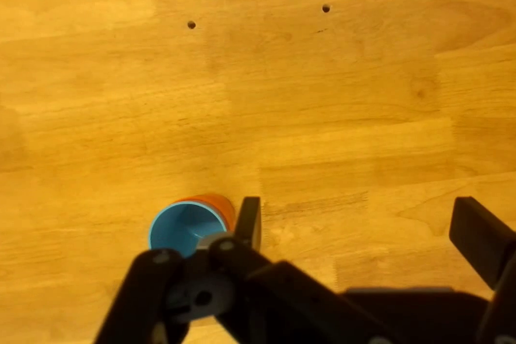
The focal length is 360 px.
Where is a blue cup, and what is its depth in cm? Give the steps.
Position in the image: (184, 226)
Opposite edges: (149, 246), (229, 201)
Apparent size = √((229 − 149)² + (246 − 201)²) = 92 px
Physical size ≈ 10.1 cm
Distance from the camera = focal length × physical size / apparent size = 360 × 10.1 / 92 = 39.5 cm
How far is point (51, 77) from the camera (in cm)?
43.6
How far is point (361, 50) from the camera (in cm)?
42.5
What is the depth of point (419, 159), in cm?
43.8
